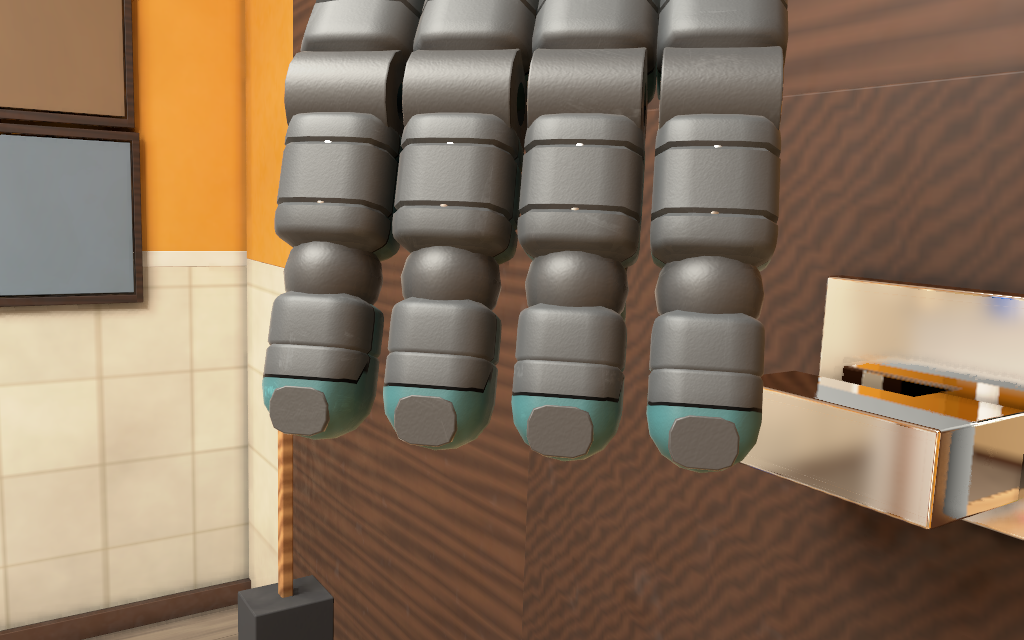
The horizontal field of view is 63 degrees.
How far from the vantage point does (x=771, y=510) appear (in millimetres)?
609

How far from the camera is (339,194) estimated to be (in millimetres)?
185

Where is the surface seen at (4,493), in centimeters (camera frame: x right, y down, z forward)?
(-119.8, 40.9, 198.2)

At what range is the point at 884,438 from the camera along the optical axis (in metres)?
0.42

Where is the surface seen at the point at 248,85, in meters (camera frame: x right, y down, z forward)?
(-0.670, -0.597, 2.137)

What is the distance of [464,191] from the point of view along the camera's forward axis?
0.18 meters

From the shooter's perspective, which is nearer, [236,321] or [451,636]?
[451,636]

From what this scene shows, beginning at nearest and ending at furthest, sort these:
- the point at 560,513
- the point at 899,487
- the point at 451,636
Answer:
the point at 899,487 < the point at 560,513 < the point at 451,636

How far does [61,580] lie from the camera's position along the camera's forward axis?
81.76 inches

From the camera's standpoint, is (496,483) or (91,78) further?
(91,78)

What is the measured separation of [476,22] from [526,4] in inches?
0.56

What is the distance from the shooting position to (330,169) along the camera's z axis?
18.7 cm

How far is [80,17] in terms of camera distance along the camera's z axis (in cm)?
191.9

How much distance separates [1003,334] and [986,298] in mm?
21

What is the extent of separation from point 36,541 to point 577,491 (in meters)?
1.77

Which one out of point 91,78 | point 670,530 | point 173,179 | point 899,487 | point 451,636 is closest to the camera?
point 899,487

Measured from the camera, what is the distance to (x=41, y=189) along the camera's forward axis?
1.92m

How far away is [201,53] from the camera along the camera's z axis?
6.862 feet

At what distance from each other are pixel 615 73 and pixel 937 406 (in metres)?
0.35

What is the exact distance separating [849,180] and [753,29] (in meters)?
0.40

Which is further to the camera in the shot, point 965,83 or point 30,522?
point 30,522

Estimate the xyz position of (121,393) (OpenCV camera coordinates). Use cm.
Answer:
(-97.4, 18.3, 209.5)

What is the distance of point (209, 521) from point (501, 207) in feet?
7.55
